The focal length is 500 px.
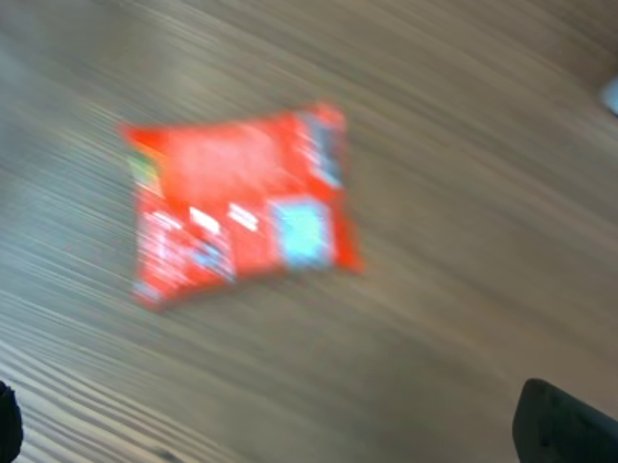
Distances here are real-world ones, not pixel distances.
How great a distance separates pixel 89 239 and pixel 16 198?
2.06 inches

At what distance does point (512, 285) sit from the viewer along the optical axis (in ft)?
1.25

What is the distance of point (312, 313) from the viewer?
0.34 meters

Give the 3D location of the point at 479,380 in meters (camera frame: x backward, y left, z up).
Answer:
(-0.362, -0.120, -0.106)

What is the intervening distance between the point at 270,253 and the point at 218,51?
0.497 feet

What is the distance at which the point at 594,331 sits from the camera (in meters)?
0.39

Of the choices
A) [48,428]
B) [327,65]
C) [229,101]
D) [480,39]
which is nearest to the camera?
[48,428]

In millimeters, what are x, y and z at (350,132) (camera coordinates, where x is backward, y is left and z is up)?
(-363, -29, 71)

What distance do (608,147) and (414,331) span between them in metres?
0.23

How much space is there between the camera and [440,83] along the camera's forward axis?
388mm

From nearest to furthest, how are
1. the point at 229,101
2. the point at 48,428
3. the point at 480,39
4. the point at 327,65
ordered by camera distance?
the point at 48,428 → the point at 229,101 → the point at 327,65 → the point at 480,39

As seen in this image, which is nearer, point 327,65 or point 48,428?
point 48,428

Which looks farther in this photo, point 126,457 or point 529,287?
point 529,287

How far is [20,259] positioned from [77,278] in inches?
1.42

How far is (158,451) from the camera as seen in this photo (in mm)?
300

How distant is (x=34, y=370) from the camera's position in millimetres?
288

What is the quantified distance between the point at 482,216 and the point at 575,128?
0.379 ft

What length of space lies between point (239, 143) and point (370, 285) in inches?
5.25

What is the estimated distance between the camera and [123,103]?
1.062 feet

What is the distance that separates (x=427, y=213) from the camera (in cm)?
37.0

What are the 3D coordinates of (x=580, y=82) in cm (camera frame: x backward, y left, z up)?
(-42.1, -21.9, 12.1)

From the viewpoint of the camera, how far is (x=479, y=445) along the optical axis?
0.36 metres

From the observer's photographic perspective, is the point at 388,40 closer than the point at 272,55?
No
